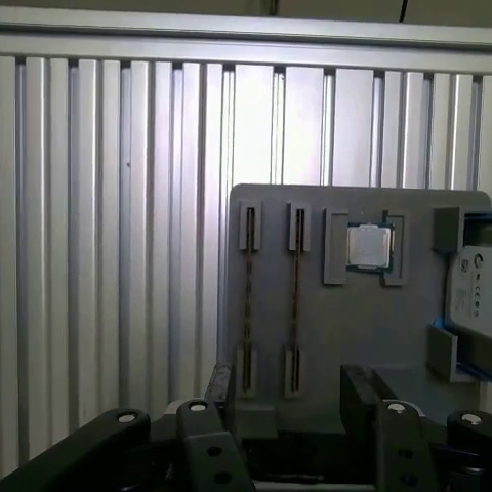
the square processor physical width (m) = 0.033
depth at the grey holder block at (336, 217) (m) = 0.305
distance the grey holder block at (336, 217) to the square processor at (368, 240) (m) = 0.030
